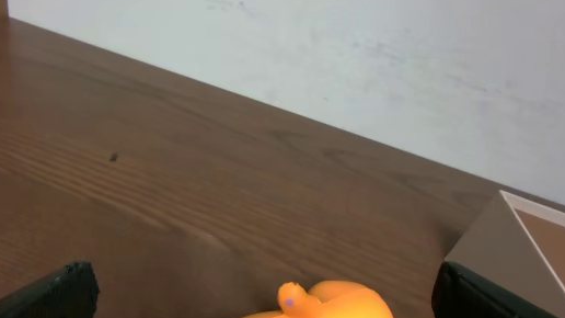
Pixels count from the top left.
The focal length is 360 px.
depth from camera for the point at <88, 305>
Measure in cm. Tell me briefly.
Depth: 9.1cm.
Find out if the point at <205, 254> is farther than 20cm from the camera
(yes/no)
Yes.
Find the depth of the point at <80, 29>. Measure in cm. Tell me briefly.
Approximately 59.4cm.
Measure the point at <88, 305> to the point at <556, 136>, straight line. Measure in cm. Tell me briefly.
It comes to 69.5cm.
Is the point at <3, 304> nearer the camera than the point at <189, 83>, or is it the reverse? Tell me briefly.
Closer: the point at <3, 304>
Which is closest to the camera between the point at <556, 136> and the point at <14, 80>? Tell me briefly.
The point at <14, 80>, it seems.
